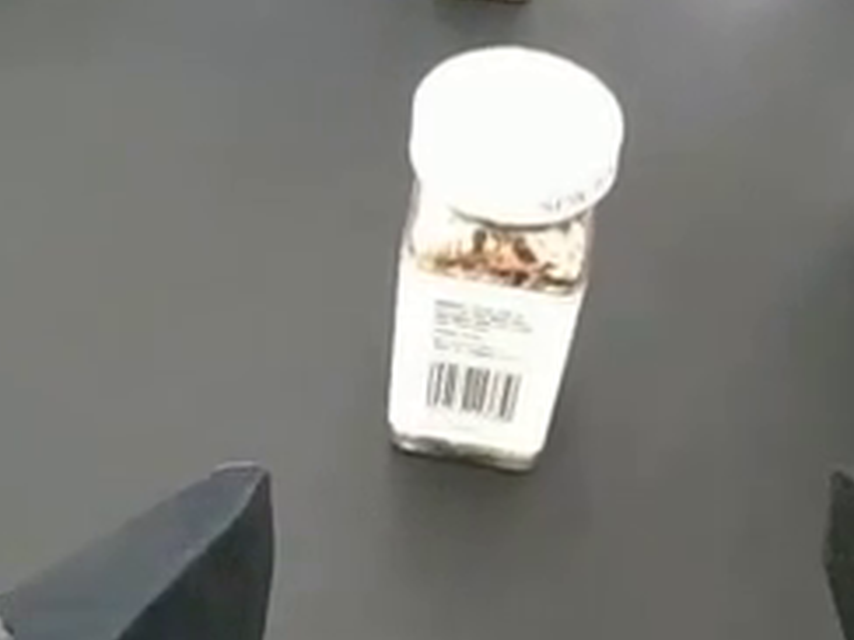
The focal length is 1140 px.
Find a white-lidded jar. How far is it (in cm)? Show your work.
Position in the image: (516, 117)
Endpoints: (404, 239), (587, 270)
Size in pixels = √((587 − 404)² + (270 − 239)²) = 186 px
Actual size ≈ 4.1 cm
Distance from the camera = focal length × actual size / size in pixels = 1140 × 4.1 / 186 = 25.1 cm
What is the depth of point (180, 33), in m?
0.420
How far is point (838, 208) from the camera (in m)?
0.392
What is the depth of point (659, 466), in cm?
31.6
